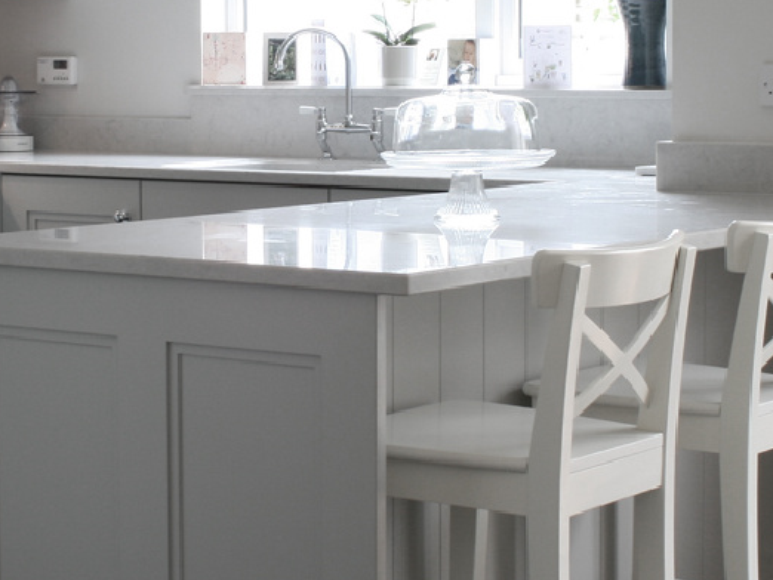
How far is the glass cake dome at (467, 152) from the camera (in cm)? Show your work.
Edge pixels: (381, 152), (555, 152)
Actual size ~ 26.4 cm
Size in the image = 555 - 381 = 174 px
Focal length ~ 1820 px
Distance = focal length * actual size / size in the image = 1820 * 26.4 / 174 = 276.1 cm
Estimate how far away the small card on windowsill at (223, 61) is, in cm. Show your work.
Edge pixels: (224, 31), (224, 85)
Actual size ~ 14.8 cm
Size in the image = 85 - 31 = 54 px
Distance = focal length * actual size / size in the image = 1820 * 14.8 / 54 = 498.8 cm
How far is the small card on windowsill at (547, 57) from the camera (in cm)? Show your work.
Edge pixels: (548, 25), (548, 88)
Actual size ~ 15.4 cm
Size in the image = 88 - 25 = 63 px
Distance = focal length * actual size / size in the image = 1820 * 15.4 / 63 = 444.9 cm
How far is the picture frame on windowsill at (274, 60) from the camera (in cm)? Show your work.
Edge pixels: (279, 33), (279, 83)
Actual size ~ 13.5 cm
Size in the image = 83 - 33 = 50 px
Distance = focal length * actual size / size in the image = 1820 * 13.5 / 50 = 491.4 cm
